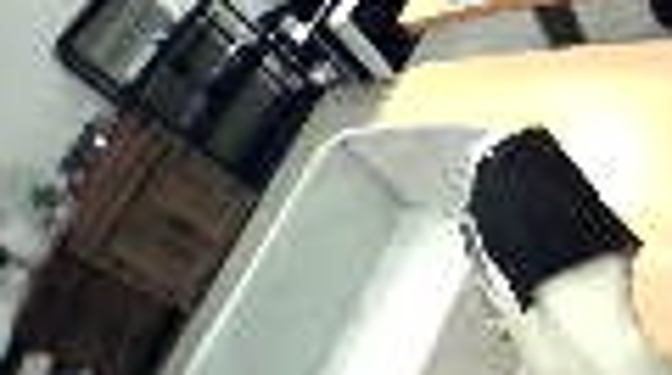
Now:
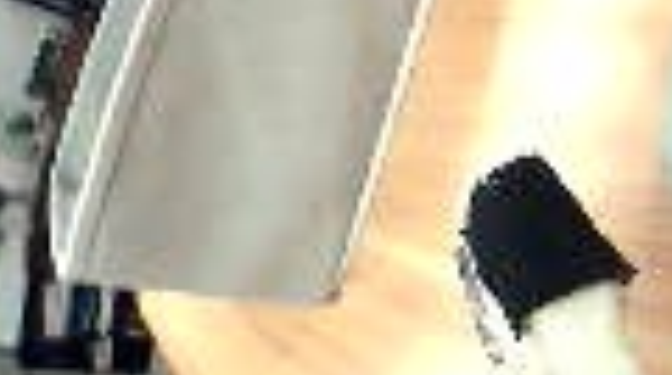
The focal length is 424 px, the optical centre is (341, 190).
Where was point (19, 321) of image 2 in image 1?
out of view
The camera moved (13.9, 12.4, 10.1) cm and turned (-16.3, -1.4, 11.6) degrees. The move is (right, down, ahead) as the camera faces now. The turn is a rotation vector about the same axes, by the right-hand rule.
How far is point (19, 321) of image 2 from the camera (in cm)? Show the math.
Same point in image 1: out of view, so can't triangulate
Depth by eye ≈ 211.9 cm
